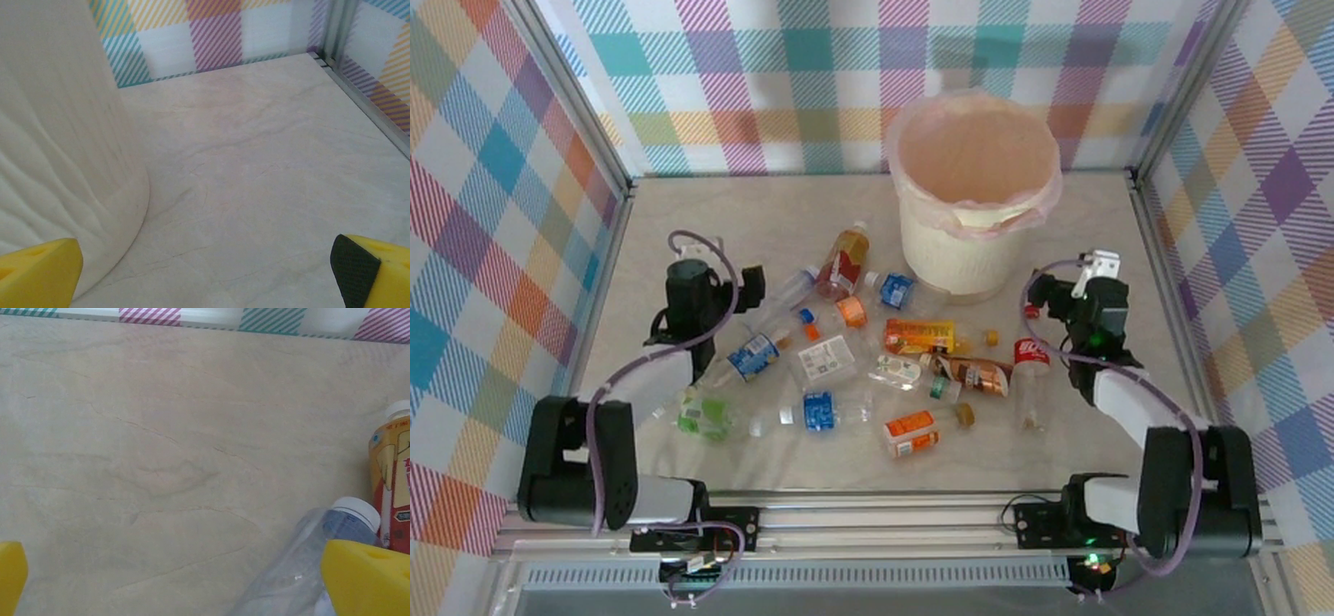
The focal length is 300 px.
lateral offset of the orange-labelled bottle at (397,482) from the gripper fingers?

That's 16.5 cm right.

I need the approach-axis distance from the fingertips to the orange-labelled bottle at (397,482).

11.1 cm forward.

